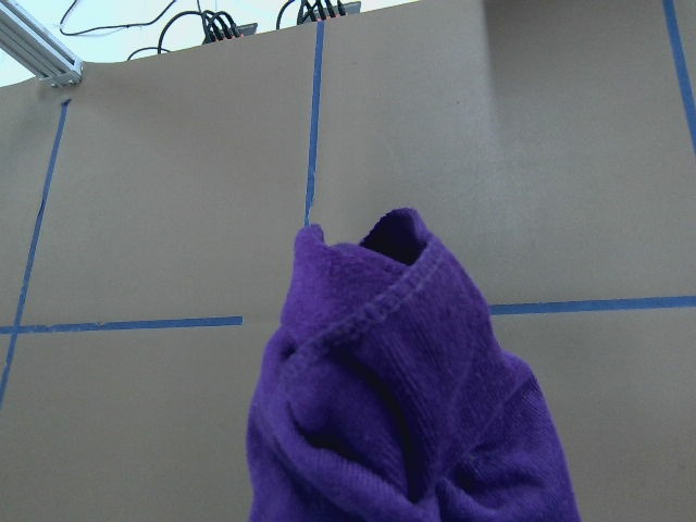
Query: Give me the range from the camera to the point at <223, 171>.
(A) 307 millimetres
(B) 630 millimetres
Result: B
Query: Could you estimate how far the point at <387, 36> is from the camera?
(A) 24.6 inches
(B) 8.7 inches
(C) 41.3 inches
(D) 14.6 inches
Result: A
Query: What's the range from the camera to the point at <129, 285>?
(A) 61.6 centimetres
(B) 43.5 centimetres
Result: A
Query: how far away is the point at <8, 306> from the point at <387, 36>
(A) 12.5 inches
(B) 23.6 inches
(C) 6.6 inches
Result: B
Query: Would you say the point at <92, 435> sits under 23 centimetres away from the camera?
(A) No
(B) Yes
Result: A
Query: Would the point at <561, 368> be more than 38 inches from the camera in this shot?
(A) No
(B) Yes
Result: A
